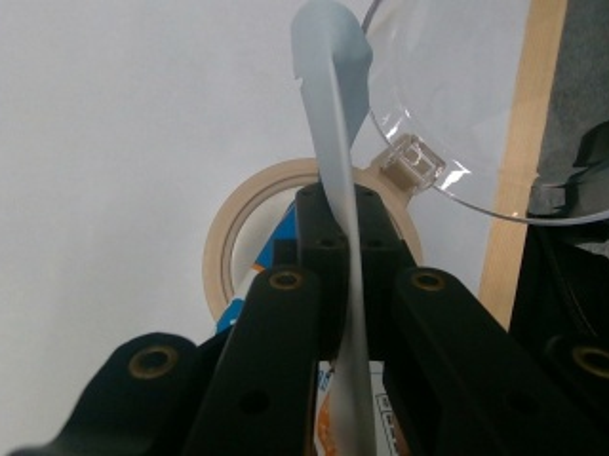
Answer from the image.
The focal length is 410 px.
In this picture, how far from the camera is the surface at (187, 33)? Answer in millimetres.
245 millimetres.
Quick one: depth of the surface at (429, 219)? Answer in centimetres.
25.4 centimetres.
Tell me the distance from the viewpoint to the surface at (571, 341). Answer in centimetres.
6.3 centimetres.
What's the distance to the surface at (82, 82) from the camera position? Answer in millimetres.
234 millimetres.
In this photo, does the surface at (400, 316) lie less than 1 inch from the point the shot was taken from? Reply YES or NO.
NO.
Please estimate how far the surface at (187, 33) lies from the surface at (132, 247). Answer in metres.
0.131 metres.
